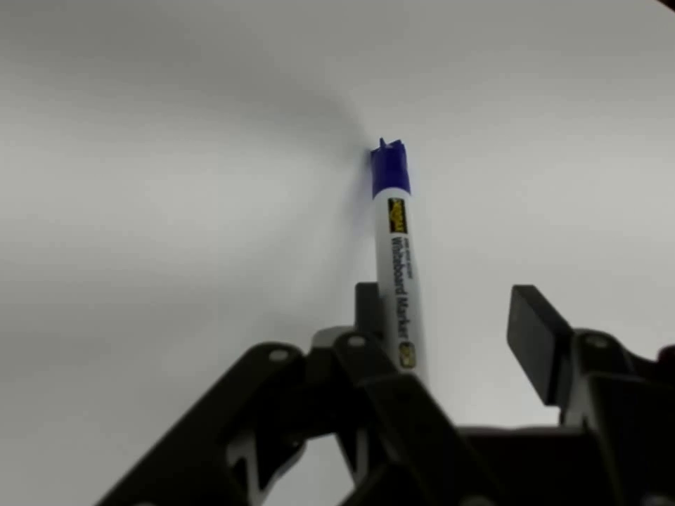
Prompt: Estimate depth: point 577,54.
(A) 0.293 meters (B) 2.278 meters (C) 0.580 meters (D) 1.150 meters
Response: (A) 0.293 meters

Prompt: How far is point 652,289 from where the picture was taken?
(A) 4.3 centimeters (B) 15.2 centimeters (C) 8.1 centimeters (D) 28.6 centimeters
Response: (D) 28.6 centimeters

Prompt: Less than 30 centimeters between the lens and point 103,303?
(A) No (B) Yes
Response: (B) Yes

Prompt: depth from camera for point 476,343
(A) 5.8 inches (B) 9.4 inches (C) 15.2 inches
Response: (B) 9.4 inches

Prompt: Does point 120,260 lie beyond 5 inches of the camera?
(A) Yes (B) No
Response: (A) Yes

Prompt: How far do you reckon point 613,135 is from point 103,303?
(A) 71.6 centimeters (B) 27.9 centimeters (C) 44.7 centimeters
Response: (B) 27.9 centimeters

